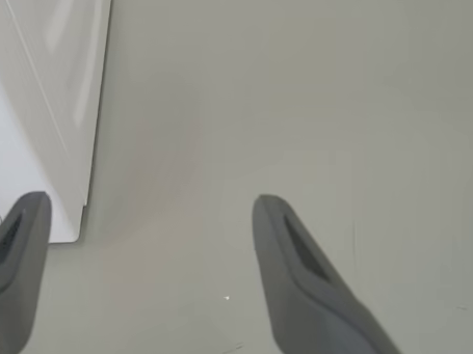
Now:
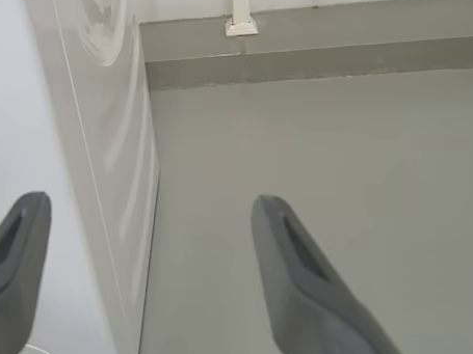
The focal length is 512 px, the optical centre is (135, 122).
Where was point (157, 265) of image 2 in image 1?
[112, 85]
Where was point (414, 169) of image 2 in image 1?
out of view
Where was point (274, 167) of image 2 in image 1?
out of view
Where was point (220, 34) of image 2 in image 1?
out of view
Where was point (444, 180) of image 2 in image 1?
out of view
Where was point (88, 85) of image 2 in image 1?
out of view
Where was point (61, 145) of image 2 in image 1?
out of view
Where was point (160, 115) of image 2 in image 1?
out of view
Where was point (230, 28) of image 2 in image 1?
out of view
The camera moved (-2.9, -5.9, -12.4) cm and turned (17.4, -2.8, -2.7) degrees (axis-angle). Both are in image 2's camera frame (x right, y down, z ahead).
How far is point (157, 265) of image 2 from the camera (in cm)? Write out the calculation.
Match in image 1: (112, 85)
Lens distortion: small
Without the rotation = (112, 85) rotated by (-17.4, 2.8, 2.7) degrees = (135, 242)
Disparity in y = 242 - 265 = -23 px
Pixels from centre = 242 - 122 = 120 px
Depth = (focal length * move down - pixels from centre * move ahead) / disparity = (512 * (-5.9) - 120 * (-12.4)) / (-23) = (-3020.8 - (-1488)) / (-23) = -1532.8 / (-23) = 66.6 cm
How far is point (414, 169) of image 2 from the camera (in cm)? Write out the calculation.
Match in image 1: out of view, so can't triangulate
Estimated depth ~ 73.6 cm
